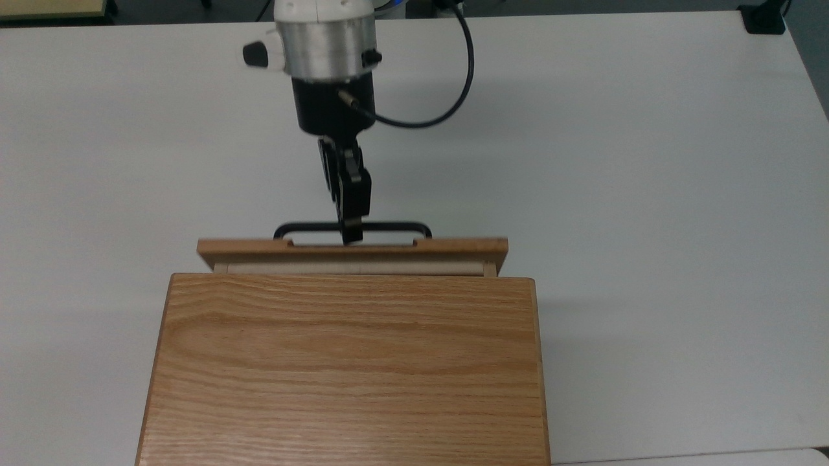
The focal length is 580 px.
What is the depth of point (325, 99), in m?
0.51
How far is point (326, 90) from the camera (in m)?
0.51
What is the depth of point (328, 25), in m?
0.48
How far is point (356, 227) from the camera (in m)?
0.59
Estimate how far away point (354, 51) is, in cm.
49.4
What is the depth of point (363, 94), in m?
0.53
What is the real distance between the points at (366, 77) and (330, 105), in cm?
4.7
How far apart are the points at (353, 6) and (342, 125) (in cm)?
10.2
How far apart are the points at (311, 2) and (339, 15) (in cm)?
2.5
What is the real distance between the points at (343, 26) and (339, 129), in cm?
9.0
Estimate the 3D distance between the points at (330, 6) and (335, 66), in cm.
4.9
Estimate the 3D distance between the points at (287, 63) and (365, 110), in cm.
7.9
